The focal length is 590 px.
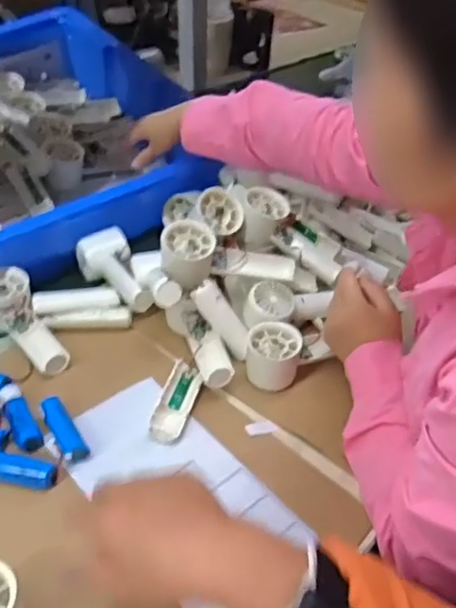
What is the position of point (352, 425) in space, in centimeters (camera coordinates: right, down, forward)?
(12.0, 11.8, 55.4)

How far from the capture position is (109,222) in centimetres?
80.3

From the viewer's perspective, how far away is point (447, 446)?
393 mm

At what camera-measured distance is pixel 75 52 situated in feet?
3.382

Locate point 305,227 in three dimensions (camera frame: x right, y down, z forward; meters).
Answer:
(0.100, -0.096, 0.759)

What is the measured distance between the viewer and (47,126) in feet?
3.042

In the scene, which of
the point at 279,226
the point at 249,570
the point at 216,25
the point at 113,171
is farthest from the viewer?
the point at 216,25

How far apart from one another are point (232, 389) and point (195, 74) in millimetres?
846

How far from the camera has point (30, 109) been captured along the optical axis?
935 mm

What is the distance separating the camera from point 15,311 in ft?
2.205

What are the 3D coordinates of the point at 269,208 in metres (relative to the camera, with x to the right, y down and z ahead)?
(0.052, -0.115, 0.734)

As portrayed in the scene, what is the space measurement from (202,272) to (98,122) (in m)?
0.455

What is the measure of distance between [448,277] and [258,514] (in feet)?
0.879

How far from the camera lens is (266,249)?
73.7 cm

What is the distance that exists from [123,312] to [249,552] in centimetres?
40.3

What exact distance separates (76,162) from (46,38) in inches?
9.97

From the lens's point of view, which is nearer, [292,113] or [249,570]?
[249,570]

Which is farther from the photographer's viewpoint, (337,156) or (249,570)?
(337,156)

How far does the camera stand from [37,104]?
0.939 metres

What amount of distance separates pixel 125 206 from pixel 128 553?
560mm

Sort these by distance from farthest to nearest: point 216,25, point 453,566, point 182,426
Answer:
1. point 216,25
2. point 182,426
3. point 453,566

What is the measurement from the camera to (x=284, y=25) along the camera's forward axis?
178.0 cm

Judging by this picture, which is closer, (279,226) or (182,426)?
(182,426)
